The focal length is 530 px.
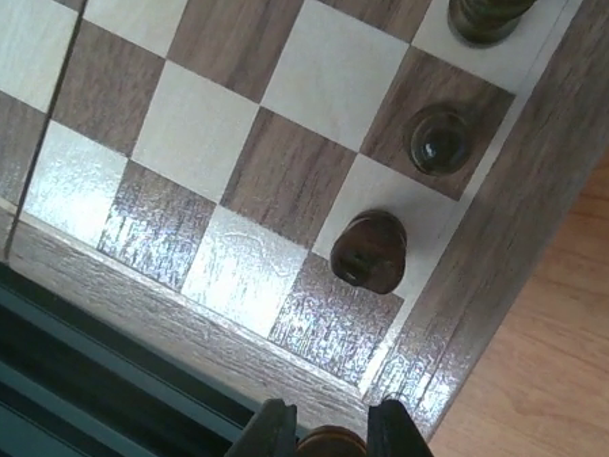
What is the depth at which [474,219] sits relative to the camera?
0.140m

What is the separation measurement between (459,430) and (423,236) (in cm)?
7.7

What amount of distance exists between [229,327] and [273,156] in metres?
0.053

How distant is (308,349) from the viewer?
0.513 ft

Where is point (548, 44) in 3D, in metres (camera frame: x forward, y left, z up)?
(0.129, -0.060, 0.046)

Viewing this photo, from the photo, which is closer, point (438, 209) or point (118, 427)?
point (438, 209)

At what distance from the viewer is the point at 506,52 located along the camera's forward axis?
13.2 cm

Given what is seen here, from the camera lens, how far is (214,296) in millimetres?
160

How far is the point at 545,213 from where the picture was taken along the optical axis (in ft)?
0.446

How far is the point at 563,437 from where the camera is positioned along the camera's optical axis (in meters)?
0.169

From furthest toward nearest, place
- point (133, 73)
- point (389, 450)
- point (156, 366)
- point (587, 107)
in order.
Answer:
point (156, 366) > point (133, 73) > point (587, 107) > point (389, 450)

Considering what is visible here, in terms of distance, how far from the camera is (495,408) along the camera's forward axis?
17.2 centimetres

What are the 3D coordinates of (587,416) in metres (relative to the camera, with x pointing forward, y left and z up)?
(0.166, -0.092, -0.061)

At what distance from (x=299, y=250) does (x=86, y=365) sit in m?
0.116

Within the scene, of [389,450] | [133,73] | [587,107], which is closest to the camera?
[389,450]

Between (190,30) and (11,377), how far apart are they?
0.159 meters

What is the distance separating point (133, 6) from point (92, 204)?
58mm

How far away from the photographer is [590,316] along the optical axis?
16.1 centimetres

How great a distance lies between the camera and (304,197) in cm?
14.9

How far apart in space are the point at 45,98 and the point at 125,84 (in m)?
0.026

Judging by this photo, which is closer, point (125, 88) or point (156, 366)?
point (125, 88)

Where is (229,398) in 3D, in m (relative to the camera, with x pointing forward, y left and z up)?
(0.199, 0.028, -0.064)

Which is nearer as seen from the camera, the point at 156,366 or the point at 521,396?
the point at 521,396
